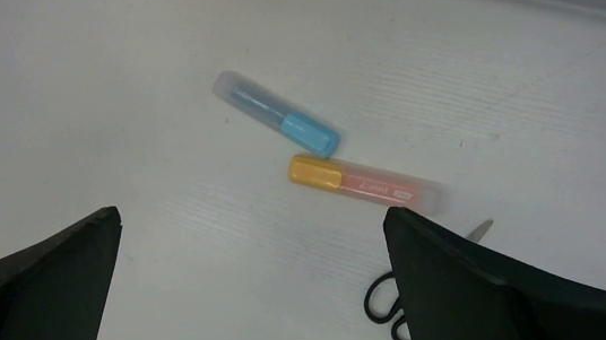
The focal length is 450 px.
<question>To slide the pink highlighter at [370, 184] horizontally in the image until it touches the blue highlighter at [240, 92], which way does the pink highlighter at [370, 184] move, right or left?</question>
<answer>left</answer>
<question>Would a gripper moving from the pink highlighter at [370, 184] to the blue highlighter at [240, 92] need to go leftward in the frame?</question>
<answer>yes</answer>
